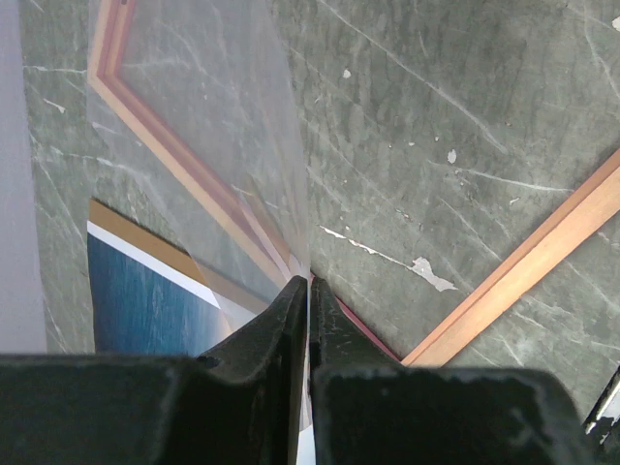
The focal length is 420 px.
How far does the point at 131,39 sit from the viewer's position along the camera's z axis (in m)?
0.417

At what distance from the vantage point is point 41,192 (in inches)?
23.97

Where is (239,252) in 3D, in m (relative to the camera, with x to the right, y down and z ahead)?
(-0.066, 0.019, 0.398)

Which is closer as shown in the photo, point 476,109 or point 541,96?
point 541,96

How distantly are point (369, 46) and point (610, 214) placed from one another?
178mm

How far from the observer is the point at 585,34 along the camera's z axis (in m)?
0.210

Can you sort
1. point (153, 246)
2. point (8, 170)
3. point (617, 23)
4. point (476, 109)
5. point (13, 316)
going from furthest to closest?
point (13, 316) > point (8, 170) > point (153, 246) > point (476, 109) > point (617, 23)

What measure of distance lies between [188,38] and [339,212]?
0.209 meters

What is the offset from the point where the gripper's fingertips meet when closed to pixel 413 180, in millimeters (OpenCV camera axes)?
(71, -54, 134)

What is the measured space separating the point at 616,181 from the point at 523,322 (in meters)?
0.105

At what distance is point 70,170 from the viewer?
546mm

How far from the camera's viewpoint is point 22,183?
61.3 cm

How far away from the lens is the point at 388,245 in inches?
12.03

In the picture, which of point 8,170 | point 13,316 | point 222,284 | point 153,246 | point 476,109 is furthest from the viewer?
point 13,316

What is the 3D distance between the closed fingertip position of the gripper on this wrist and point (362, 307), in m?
0.192

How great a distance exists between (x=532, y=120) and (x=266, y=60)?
7.91 inches

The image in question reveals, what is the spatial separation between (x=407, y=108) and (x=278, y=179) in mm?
125

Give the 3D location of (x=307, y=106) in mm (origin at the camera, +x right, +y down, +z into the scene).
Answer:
(-1, -96, 318)

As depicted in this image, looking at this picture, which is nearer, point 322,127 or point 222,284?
point 322,127

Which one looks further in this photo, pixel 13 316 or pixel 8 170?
pixel 13 316

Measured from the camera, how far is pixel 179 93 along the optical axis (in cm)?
39.6

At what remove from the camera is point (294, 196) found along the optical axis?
345mm

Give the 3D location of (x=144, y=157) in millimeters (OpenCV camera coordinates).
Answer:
(-174, -79, 449)

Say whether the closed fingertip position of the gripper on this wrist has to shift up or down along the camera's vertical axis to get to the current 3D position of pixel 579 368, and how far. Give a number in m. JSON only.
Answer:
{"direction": "down", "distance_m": 0.065}

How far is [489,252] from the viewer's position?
10.39 inches

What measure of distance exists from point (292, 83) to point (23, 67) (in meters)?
0.440

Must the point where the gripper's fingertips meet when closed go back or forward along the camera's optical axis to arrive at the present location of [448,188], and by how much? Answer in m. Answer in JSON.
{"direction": "forward", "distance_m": 0.121}
